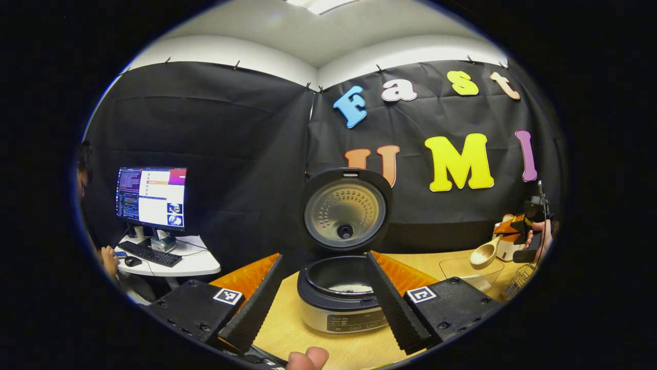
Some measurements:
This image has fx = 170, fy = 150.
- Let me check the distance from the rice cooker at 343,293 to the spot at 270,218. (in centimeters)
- About 77.5 cm
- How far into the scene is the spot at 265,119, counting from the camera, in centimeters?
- About 89.2 cm
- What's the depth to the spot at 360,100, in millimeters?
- About 934 mm
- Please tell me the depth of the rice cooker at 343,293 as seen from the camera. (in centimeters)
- About 20.6 cm
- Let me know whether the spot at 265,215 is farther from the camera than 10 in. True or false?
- True
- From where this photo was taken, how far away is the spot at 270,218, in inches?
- About 35.4 in
